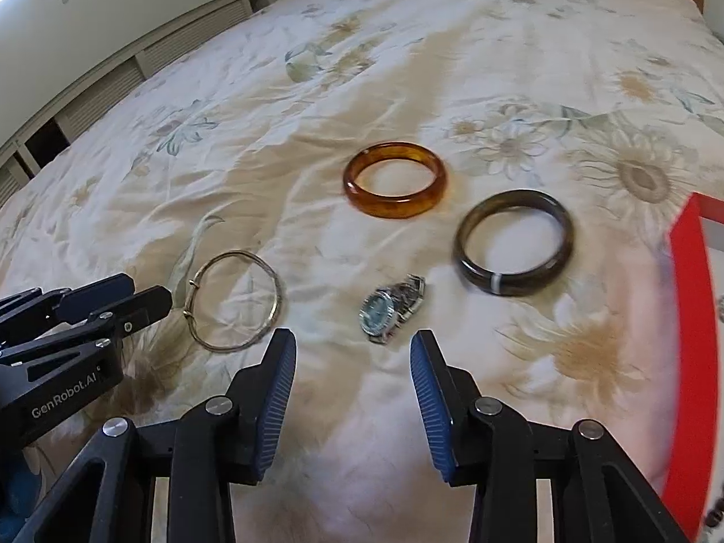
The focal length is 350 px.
What's the span of the small watch along its longest direction?

Around 44mm, longest side.

Using depth, how far is the bedspread at (588, 86) from the small watch at (390, 306)?

They're about 329mm apart.

Teleop here, how wide is the small watch so I can set the jaws?

My estimate is 24mm.

